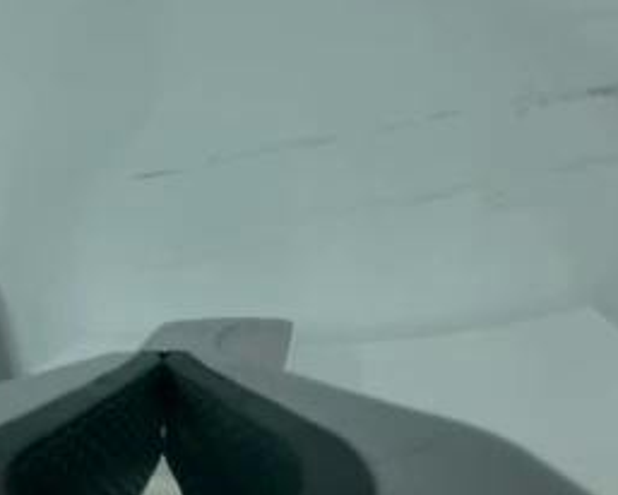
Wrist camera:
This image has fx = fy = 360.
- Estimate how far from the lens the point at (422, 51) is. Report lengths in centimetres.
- About 50.1cm from the camera.
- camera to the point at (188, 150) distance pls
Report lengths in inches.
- Roughly 21.7in.
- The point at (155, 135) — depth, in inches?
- It's about 21.5in away.
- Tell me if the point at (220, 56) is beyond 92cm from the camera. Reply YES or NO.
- NO
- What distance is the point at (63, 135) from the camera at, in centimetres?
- Roughly 55.0cm from the viewpoint.
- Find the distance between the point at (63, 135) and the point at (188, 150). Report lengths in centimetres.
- 26.7cm
